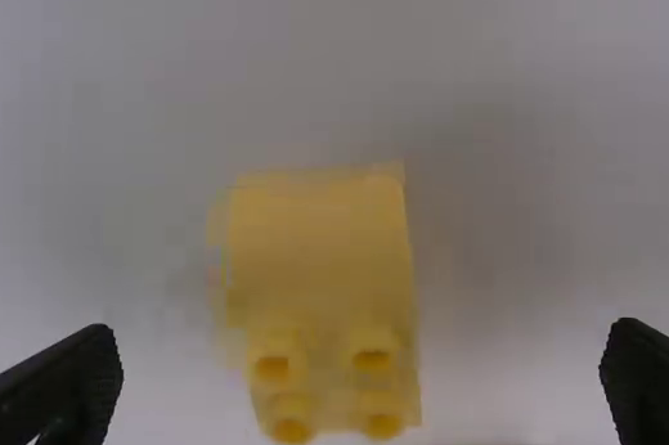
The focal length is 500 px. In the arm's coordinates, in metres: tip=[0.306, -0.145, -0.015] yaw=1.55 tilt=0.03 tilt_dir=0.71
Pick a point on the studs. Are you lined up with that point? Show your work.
Studs: at (375, 358)
Spot straight below the gripper: (363, 350)
Gap right in the image ≈ 0.002 m
Gap up in the image ≈ 0.004 m
Image right, in the arm's axes = (cos(yaw), sin(yaw)) = (cos(1.55), sin(1.55)) = (0.021, 1.000)
Image up, in the arm's axes = (-sin(yaw), cos(yaw)) = (-1.000, 0.021)
Move = gap right × image right + gap up × image up = 0.002 × (0.021, 1.000) + 0.004 × (-1.000, 0.021) = (-0.004, 0.002) m
Goal = tip + move = (0.306, -0.145) + (-0.004, 0.002) = (0.302, -0.143) m
Distance to move = √((-0.004)² + 0.002²) = 0.004 m
Lined up (within 0.02 m)? 0.004 < 0.02, so yes
